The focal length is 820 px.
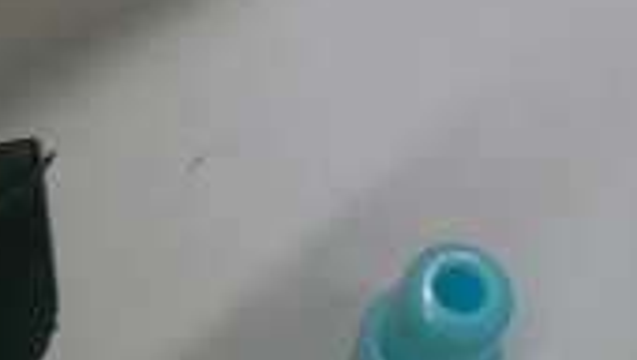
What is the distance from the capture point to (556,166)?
18.5 centimetres

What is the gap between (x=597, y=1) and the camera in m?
0.21

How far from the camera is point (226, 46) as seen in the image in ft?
0.64

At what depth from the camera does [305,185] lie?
0.579ft

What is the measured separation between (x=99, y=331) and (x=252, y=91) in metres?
0.07

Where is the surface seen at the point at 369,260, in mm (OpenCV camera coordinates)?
(10, 16, 168)

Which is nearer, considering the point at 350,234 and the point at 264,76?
the point at 350,234

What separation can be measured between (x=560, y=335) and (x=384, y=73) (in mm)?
72

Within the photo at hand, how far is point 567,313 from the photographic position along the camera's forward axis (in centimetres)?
16.6

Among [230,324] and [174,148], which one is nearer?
[230,324]

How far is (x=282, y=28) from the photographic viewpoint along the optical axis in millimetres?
200

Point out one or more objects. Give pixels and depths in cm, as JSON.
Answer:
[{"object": "blue peg", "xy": [432, 339], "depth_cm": 12.6}]

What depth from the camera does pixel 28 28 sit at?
0.19m

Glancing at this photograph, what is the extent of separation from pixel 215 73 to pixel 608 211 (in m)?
0.09

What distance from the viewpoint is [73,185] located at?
0.17m

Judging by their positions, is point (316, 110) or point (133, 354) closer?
point (133, 354)

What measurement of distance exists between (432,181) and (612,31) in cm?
7.0

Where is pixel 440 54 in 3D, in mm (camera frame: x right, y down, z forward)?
(30, -31, 200)
